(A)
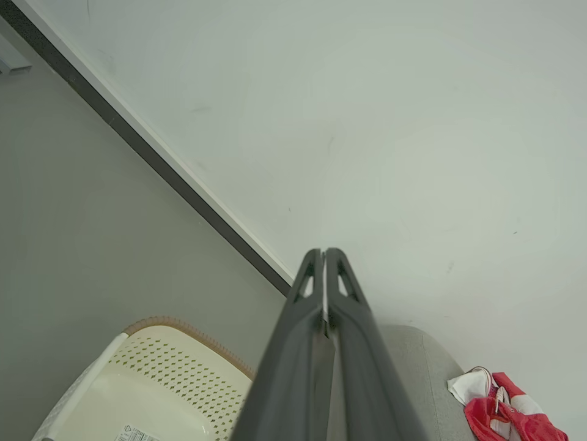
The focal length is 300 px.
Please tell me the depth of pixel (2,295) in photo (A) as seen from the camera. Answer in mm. About 407 millimeters.
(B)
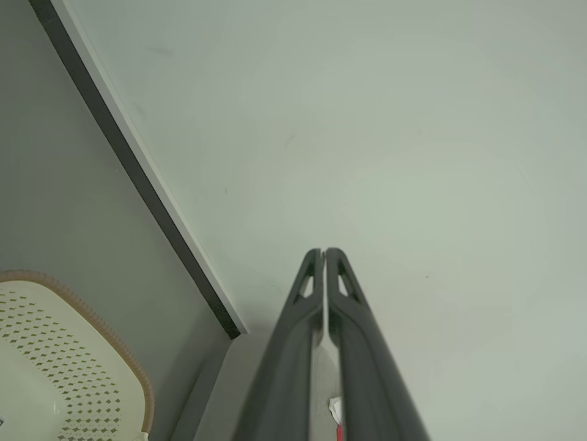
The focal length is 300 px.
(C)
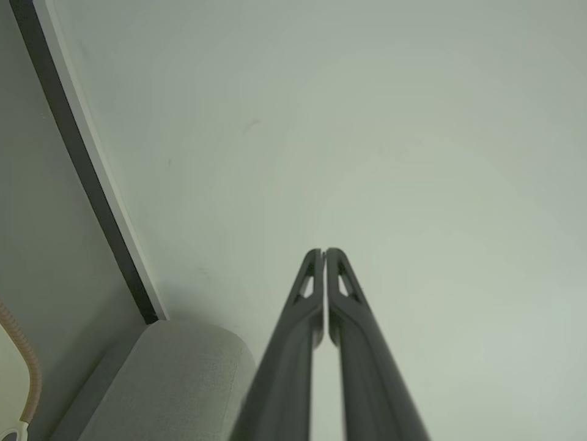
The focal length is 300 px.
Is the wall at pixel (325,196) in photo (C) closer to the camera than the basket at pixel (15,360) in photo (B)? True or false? False.
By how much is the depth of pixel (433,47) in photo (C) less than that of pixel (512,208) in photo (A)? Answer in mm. 128 millimeters.
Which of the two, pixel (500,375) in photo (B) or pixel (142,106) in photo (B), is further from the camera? Pixel (500,375) in photo (B).
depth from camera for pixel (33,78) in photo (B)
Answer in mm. About 525 millimeters.
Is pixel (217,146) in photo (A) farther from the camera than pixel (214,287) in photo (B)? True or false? False.
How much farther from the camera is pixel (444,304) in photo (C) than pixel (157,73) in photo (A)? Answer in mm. 136 millimeters.
